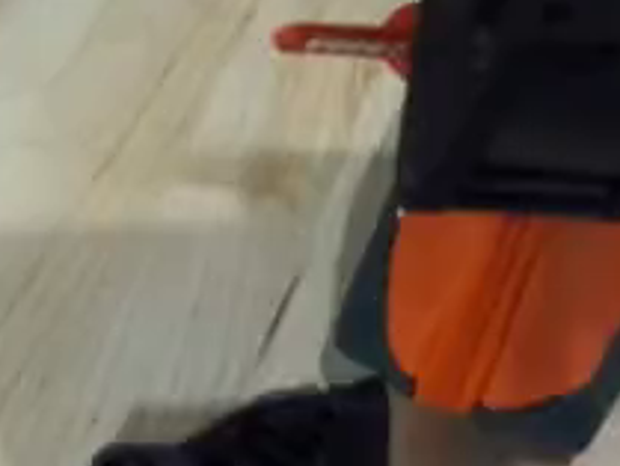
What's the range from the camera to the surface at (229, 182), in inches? 12.9 inches.
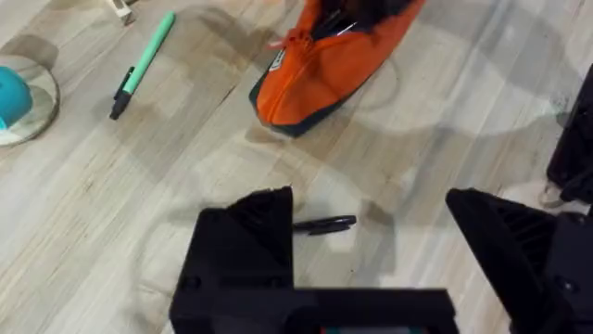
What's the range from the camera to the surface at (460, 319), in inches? 14.6 inches.
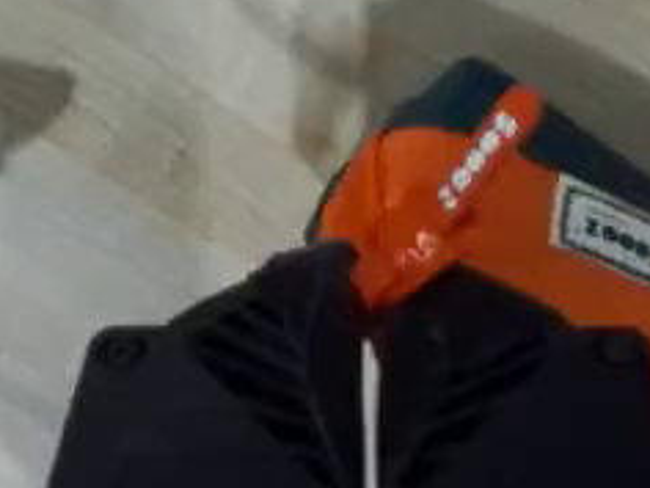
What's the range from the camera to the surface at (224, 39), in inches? 11.7 inches.
